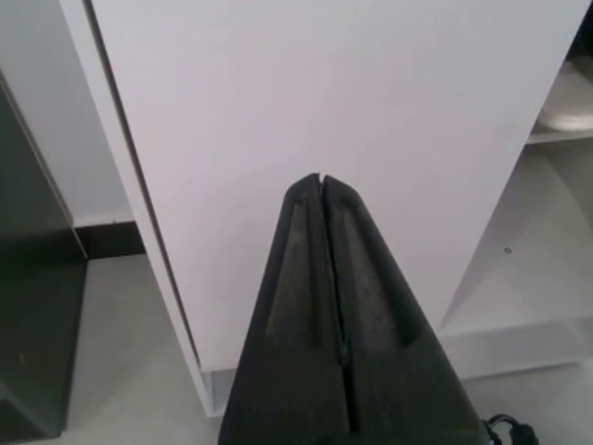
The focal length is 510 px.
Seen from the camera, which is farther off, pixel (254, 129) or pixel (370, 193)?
pixel (370, 193)
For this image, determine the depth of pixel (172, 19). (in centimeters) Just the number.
25.4
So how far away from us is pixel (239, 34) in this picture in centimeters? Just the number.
26.7
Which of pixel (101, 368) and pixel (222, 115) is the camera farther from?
pixel (101, 368)
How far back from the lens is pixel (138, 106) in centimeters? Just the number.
29.0
